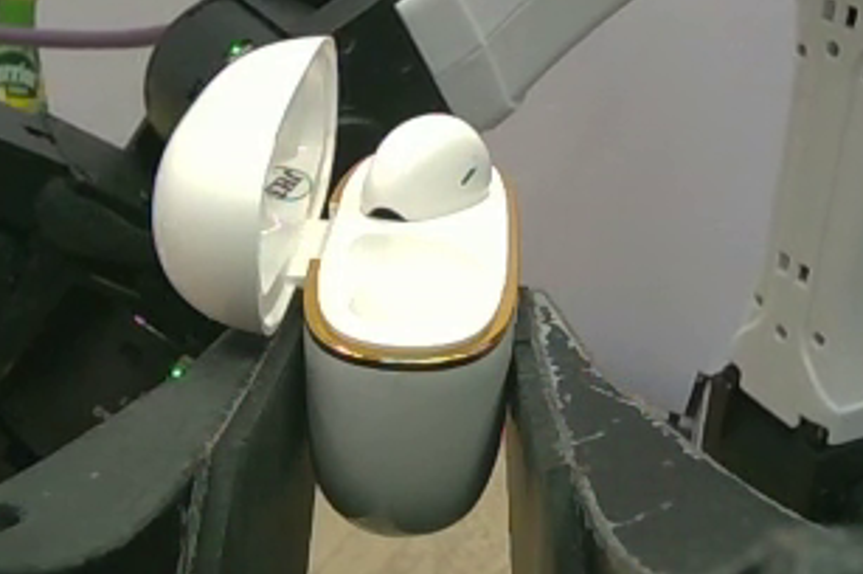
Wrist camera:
The actual length of the lid at x=245, y=158 is close to 3.4 cm.
A string stretched from the lid at x=245, y=158 to the charging case at x=409, y=299 would measure 2.3 cm.
The green bottle at x=1, y=71 sits 70.0 cm from the camera.
